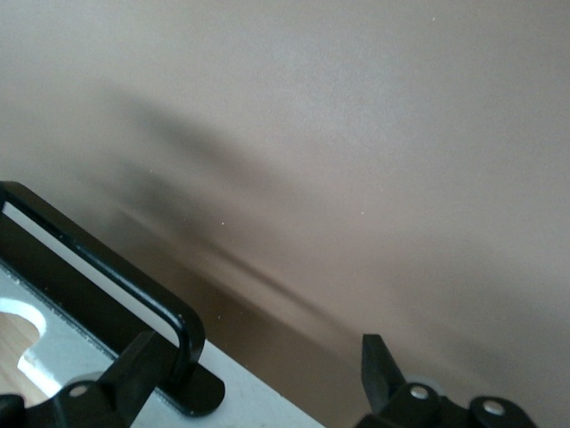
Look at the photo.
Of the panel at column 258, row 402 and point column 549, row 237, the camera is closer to the panel at column 258, row 402.
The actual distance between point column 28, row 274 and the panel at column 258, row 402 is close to 5.5 inches.
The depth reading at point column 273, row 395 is 6.9 inches.
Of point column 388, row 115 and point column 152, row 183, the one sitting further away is point column 152, row 183.
